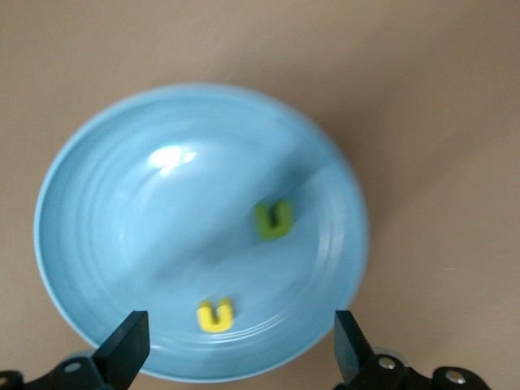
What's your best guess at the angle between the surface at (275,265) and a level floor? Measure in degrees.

4

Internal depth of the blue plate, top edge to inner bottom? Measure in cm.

2.1

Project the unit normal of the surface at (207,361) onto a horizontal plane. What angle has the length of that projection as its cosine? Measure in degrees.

57

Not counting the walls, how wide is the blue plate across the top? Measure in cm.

18.9

